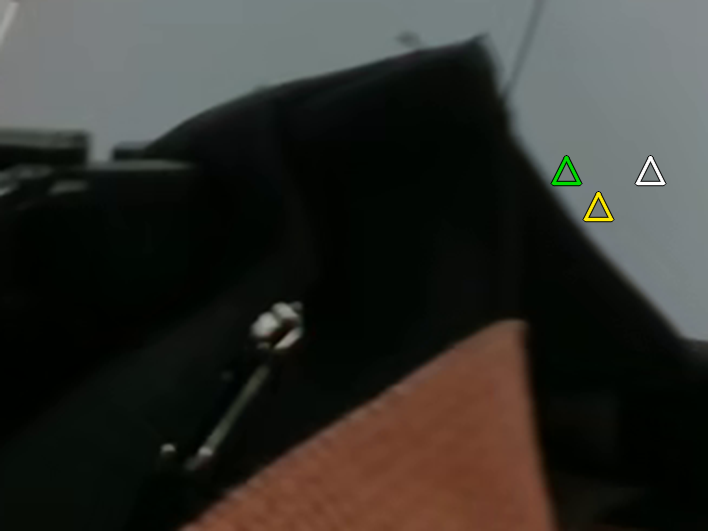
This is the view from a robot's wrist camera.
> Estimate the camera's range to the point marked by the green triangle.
63.7 cm
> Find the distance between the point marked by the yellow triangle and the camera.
62.1 cm
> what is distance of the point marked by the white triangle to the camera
61.5 cm
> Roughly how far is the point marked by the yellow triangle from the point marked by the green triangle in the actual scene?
2.8 cm
